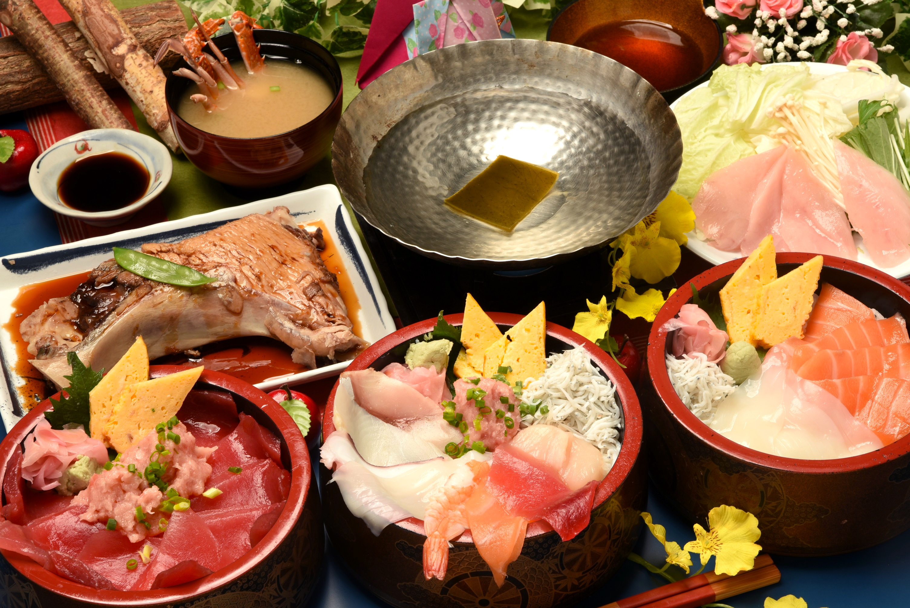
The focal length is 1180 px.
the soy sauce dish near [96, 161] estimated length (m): 0.102
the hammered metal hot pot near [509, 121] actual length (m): 0.226
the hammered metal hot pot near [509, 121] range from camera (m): 0.787
